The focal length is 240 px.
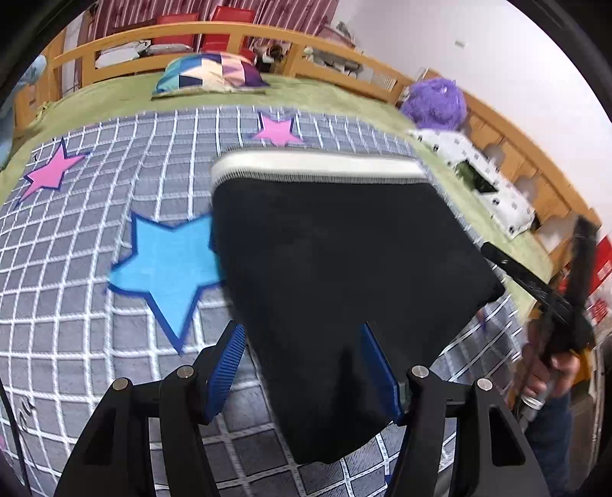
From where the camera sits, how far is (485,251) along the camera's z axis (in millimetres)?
213

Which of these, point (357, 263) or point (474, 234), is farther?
point (474, 234)

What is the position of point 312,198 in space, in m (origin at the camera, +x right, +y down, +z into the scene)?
(0.010, -0.064, 0.218)

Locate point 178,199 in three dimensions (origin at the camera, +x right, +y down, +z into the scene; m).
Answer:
(-0.154, -0.082, 0.258)

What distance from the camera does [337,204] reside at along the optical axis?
22.2cm

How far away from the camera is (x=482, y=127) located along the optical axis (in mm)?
817

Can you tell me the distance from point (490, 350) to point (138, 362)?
1.458ft

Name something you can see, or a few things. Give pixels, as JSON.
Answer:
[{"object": "checked blanket", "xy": [77, 306]}]

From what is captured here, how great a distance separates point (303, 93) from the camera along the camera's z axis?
2.338 feet

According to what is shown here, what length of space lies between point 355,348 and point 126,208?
29.3 cm

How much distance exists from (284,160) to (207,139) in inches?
9.17

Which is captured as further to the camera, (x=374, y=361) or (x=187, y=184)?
(x=187, y=184)

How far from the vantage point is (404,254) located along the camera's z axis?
0.675 feet

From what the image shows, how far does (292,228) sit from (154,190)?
20.8 cm

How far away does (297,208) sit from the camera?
20.7cm

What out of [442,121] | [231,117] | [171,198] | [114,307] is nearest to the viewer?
[114,307]

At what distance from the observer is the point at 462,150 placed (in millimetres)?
799

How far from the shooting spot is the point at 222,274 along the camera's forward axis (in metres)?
0.217
